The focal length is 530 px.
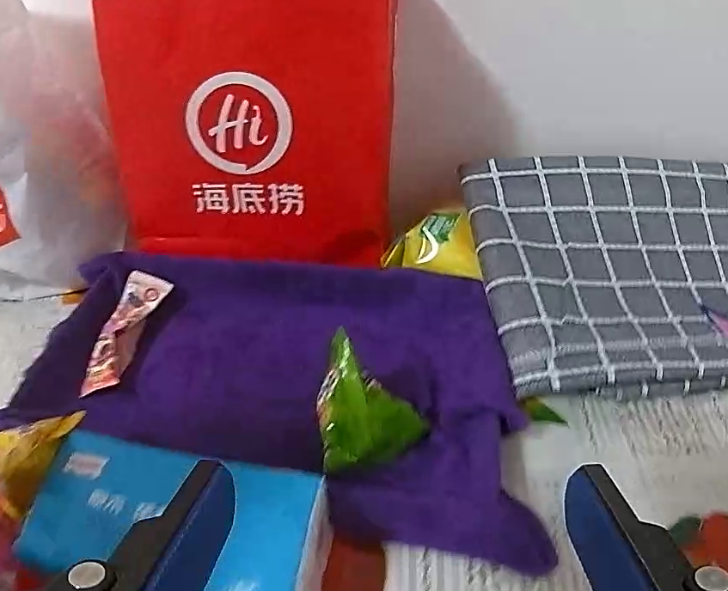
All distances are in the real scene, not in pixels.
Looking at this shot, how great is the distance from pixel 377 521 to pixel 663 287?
1.034 feet

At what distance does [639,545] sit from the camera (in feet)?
0.238

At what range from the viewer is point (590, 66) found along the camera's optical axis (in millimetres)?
426

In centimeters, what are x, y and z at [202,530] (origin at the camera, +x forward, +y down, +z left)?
(8.8, 4.3, 3.1)

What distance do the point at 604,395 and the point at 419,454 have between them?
15.2 cm

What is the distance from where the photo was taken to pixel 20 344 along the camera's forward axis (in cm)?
40.8

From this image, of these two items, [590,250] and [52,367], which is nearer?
[52,367]

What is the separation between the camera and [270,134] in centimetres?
38.1

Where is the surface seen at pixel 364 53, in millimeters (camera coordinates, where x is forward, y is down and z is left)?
(342, -169, 2)

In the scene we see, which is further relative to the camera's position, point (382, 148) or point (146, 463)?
point (382, 148)

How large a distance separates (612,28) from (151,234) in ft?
1.499

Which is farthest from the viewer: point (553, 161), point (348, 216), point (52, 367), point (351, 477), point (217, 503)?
point (553, 161)

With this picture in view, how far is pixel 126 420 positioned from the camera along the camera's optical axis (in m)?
0.341

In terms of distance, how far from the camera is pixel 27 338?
1.356ft

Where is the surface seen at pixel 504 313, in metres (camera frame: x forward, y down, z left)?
(0.377, 0.013, -0.102)

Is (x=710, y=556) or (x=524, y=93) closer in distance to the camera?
(x=710, y=556)

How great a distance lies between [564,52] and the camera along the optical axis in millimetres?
423

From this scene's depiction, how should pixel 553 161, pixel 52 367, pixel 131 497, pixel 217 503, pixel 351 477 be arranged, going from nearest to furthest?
pixel 217 503, pixel 131 497, pixel 351 477, pixel 52 367, pixel 553 161

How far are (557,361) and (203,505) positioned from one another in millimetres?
306

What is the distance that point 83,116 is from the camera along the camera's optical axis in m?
0.425

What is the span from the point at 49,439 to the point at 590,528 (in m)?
0.277

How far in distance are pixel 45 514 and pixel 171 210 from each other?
27.9cm

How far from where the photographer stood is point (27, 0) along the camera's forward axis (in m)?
0.396
